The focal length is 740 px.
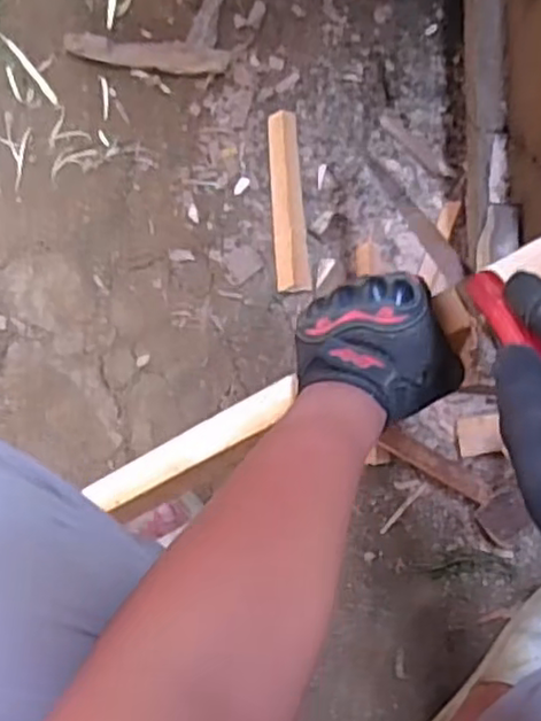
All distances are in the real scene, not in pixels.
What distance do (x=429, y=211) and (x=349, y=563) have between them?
0.37 meters

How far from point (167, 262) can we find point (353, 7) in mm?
320

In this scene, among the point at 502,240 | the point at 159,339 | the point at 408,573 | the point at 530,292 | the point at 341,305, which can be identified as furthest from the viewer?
the point at 159,339

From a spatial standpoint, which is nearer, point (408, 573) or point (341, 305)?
point (341, 305)

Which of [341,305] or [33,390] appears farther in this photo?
[33,390]

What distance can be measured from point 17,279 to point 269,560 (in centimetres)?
60.7

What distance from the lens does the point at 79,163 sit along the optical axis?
864mm

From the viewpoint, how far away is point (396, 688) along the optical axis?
0.72m

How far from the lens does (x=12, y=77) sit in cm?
88.9

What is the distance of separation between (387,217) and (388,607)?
1.334 ft

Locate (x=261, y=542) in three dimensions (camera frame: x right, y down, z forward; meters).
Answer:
(-0.004, 0.087, 0.343)

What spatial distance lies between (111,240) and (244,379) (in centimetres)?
20.4

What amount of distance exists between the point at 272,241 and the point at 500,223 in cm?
24.5

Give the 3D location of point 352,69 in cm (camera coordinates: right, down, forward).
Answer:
(8.7, -28.8, 84.3)

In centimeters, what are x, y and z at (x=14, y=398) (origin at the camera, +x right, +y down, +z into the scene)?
(-27.3, 4.8, 82.4)

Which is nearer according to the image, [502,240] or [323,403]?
[323,403]

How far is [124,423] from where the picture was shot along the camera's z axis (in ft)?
2.63

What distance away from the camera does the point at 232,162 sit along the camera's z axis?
2.768 feet

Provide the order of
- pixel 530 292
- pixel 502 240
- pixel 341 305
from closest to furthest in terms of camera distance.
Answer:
pixel 530 292 → pixel 341 305 → pixel 502 240

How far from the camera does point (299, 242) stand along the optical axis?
31.43 inches

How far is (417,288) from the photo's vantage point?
1.720 ft

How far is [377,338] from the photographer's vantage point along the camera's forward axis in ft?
1.61

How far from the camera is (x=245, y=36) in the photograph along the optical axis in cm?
85.8
